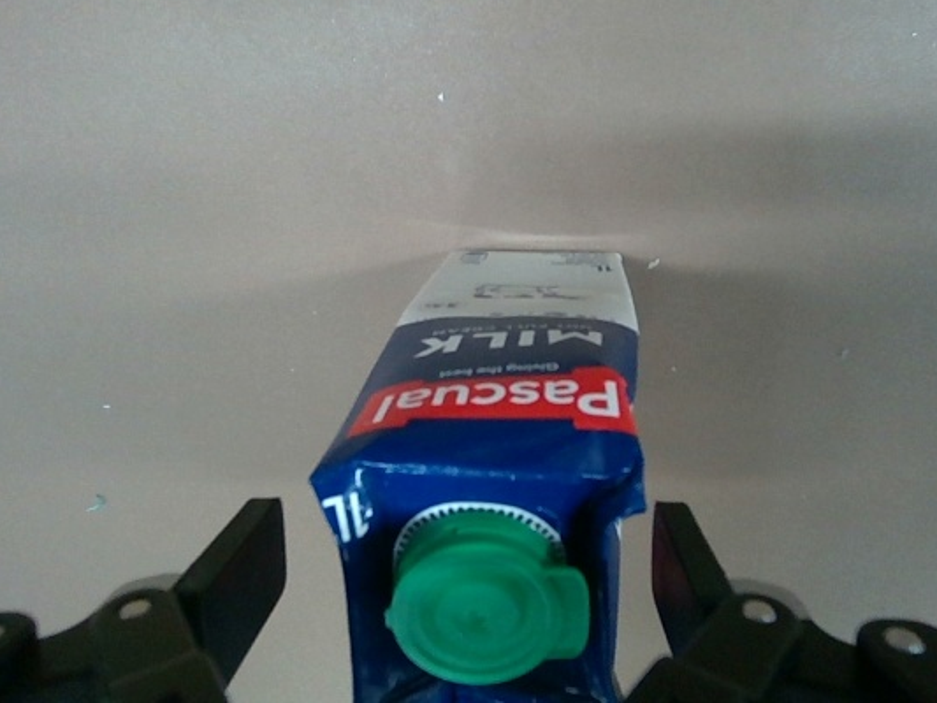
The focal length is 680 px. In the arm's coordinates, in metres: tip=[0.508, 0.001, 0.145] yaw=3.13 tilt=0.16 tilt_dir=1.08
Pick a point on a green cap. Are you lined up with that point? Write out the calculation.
Green cap: pixel (487, 605)
Where the gripper would land: (467, 546)
Error right in the picture: about 0.010 m
Error up in the picture: about 0.020 m, ignoring height (the point only appears below the landing spot because of the viewpoint)
Picture right, in the arm's axes = (cos(yaw), sin(yaw)) = (cos(3.13), sin(3.13)) = (-1.000, 0.012)
Picture up, in the arm's axes = (-sin(yaw), cos(yaw)) = (-0.012, -1.000)
Move = error right * picture right + error up * picture up = 0.010 * (-1.000, 0.012) + 0.020 * (-0.012, -1.000) = (-0.010, -0.020) m
New position = tip + move = (0.508, 0.001) + (-0.010, -0.020) = (0.498, -0.019) m
Length of the move = sqrt((-0.010)^2 + (-0.020)^2) = 0.022 m
Lined up (within 0.02 m)? 0.022 >= 0.02, so no
